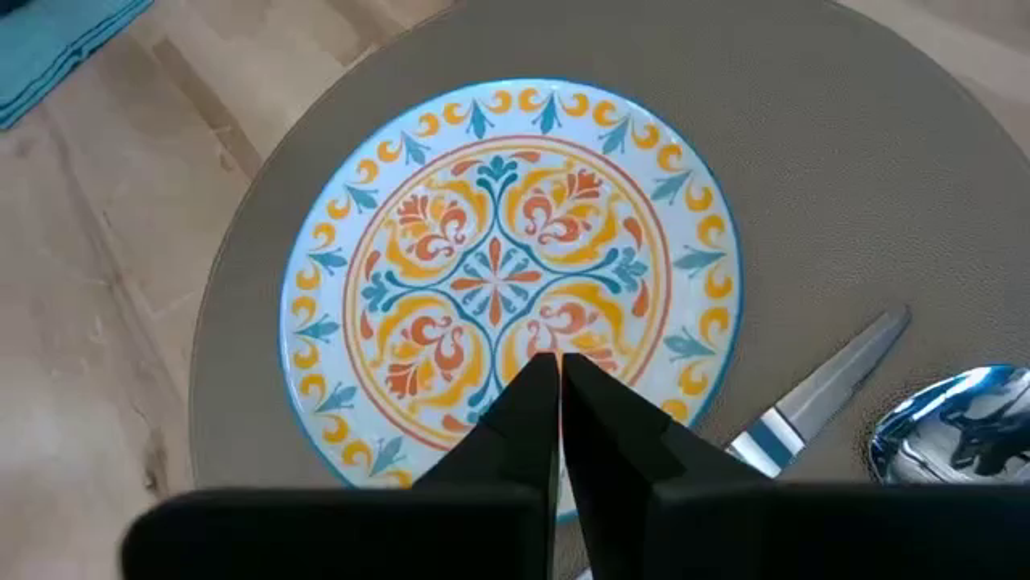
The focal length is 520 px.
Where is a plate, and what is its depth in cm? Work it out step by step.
Pixel: (517, 234)
Edges: (281, 321), (731, 220)
Size in the image = sqrt((731 - 281)^2 + (321 - 220)^2) = 461 px
Real size ≈ 20.5 cm
Depth = focal length * real size / size in the image = 520 * 20.5 / 461 = 23.1 cm
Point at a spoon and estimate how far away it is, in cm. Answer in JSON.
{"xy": [953, 435], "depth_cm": 14.6}
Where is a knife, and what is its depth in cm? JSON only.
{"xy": [766, 445], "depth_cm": 18.6}
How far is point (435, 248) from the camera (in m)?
0.245
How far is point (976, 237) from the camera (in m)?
0.195
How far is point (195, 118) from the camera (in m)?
0.341
